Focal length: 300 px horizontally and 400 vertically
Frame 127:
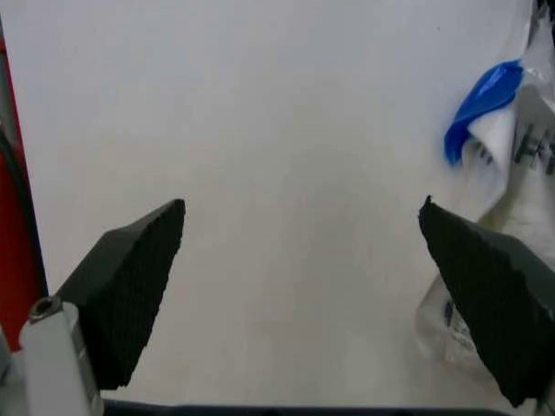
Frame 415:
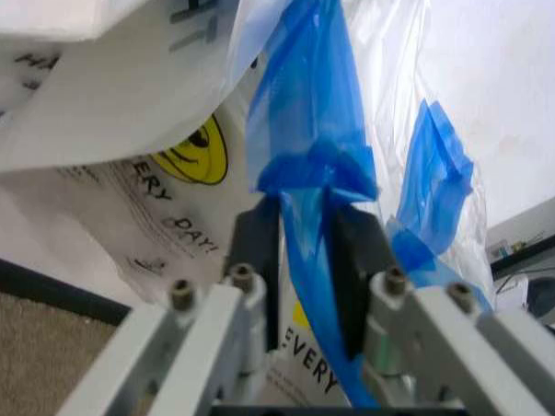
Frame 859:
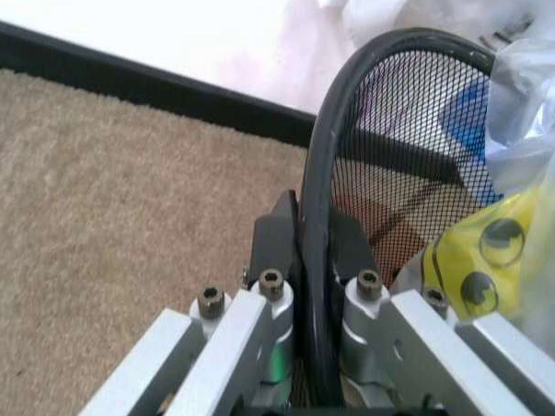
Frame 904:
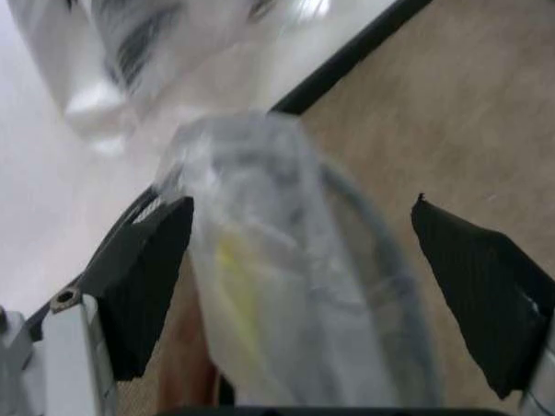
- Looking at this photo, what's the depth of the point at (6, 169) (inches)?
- 12.4 inches
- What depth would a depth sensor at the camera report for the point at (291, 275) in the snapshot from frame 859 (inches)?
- 3.8 inches
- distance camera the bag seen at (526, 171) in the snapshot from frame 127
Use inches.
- 15.1 inches
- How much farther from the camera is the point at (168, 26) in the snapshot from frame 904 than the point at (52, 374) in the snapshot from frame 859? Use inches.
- 2.2 inches
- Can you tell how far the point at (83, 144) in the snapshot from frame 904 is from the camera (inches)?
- 13.7 inches
